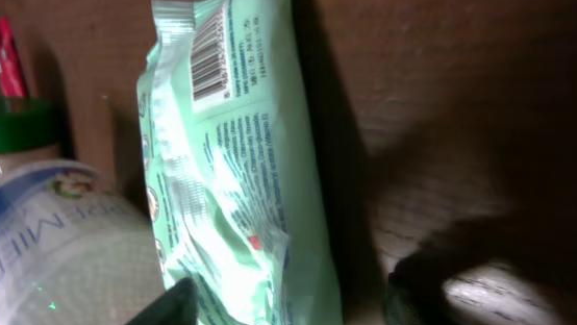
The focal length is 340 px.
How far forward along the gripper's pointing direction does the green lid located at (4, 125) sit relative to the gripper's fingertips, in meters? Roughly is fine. 0.13 m
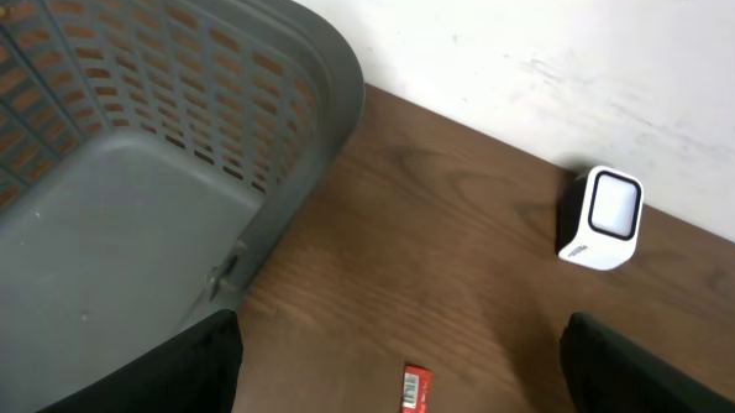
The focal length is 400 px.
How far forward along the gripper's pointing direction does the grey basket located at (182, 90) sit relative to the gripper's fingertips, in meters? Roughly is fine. 0.31 m
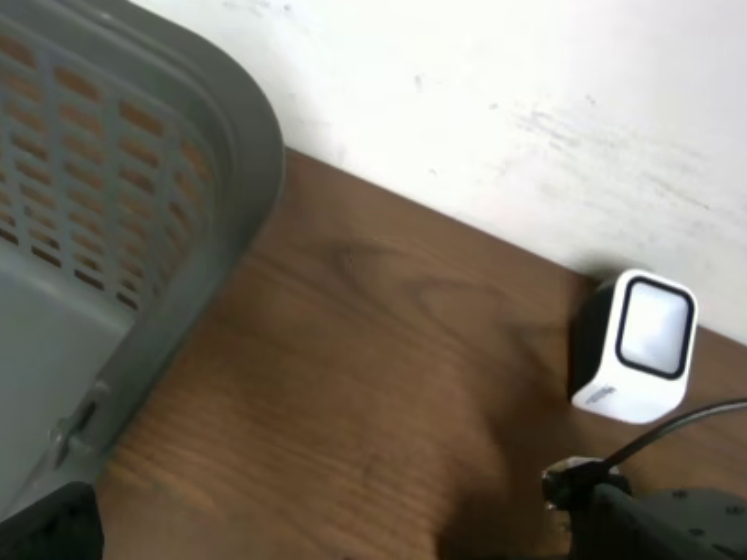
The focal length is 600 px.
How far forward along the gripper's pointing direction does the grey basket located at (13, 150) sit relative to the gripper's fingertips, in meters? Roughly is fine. 0.31 m
